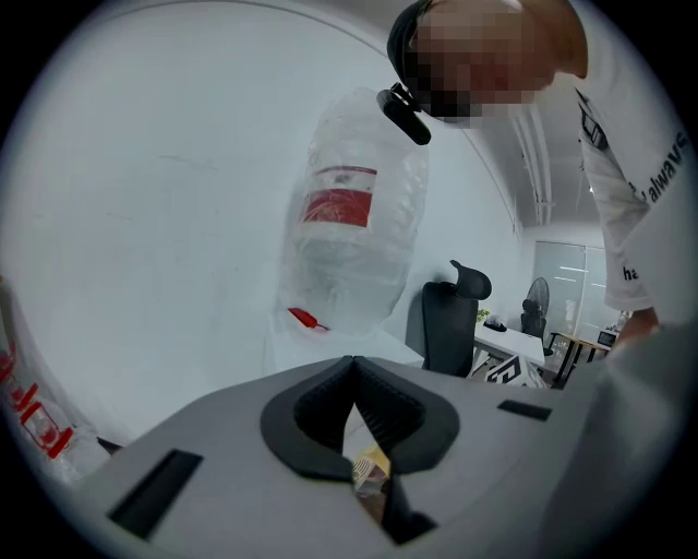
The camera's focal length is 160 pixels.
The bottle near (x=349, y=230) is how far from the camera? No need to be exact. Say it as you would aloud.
two hundred thirty-one millimetres

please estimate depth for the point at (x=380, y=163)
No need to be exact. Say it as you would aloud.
two hundred twenty-four millimetres

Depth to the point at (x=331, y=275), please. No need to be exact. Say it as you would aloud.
two hundred thirty-nine millimetres

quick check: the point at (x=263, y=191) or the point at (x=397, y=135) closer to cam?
the point at (x=397, y=135)

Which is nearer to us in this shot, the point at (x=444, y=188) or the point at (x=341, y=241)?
the point at (x=341, y=241)

